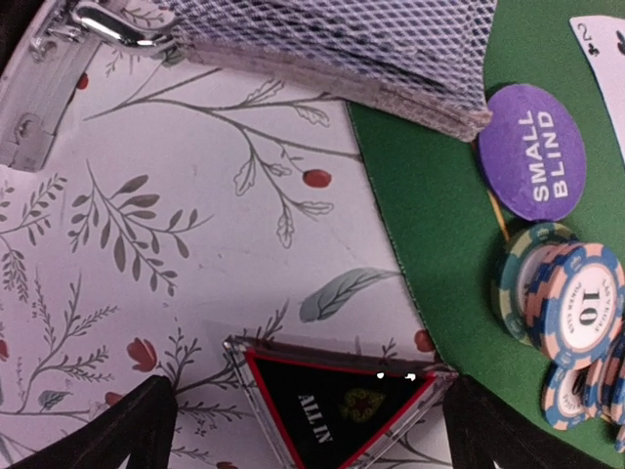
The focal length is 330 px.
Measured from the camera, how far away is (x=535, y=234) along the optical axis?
8.5cm

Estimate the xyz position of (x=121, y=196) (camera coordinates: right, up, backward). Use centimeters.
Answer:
(-6.1, 1.1, -9.6)

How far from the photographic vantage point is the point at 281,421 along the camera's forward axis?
0.296 ft

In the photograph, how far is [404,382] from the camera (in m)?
0.09

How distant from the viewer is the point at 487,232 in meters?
0.09

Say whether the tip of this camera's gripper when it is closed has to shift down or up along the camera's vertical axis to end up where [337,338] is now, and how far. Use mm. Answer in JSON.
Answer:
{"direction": "up", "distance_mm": 20}

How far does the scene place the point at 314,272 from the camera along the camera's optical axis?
9.5 cm

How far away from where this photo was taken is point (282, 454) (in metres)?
0.09

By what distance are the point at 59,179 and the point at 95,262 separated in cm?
3.5

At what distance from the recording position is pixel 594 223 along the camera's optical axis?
9.1cm

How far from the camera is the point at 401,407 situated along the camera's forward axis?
0.09m

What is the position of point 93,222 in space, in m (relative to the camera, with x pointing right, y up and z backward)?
(-0.073, 0.002, -0.096)

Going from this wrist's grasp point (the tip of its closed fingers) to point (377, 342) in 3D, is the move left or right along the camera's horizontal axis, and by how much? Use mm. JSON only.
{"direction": "right", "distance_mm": 20}

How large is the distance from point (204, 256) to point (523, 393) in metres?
0.12

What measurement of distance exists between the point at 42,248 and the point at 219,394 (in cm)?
8.4

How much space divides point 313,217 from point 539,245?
70 mm

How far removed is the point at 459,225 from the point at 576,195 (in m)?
0.05

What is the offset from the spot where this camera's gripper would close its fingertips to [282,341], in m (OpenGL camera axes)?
(-0.008, 0.019, -0.001)

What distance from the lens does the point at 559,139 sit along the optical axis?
88 millimetres

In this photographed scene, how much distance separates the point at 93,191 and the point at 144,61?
49 mm

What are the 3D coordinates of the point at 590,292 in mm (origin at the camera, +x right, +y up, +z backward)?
(85, -19, -75)

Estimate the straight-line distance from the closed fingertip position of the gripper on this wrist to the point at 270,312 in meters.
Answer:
0.03
